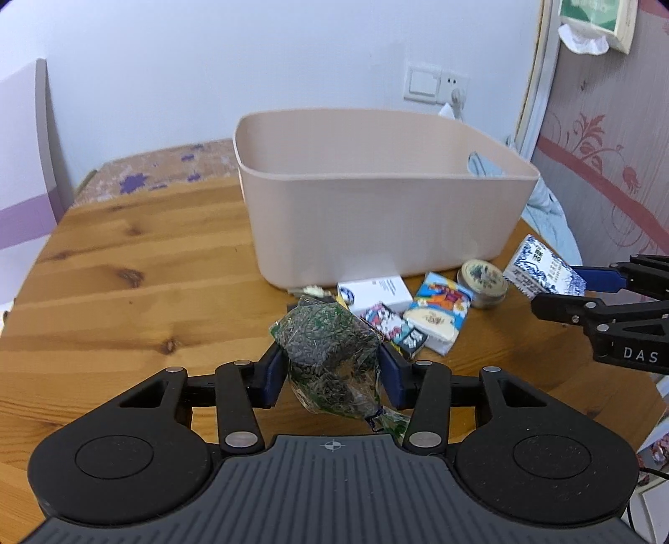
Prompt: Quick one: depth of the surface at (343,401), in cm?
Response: 12.6 centimeters.

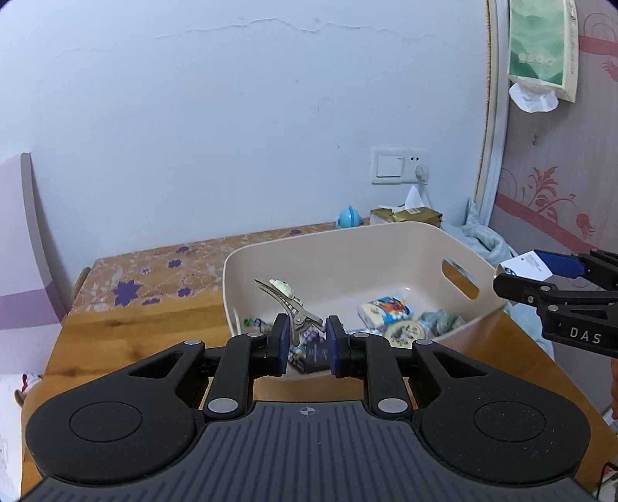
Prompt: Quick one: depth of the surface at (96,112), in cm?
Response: 40.5 centimeters.

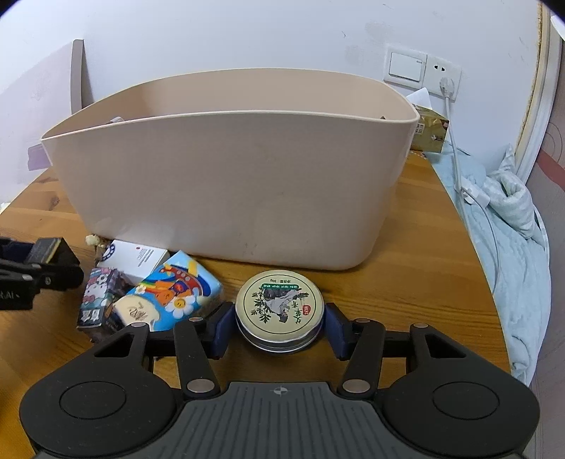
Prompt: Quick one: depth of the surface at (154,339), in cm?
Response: 8.6 centimeters.

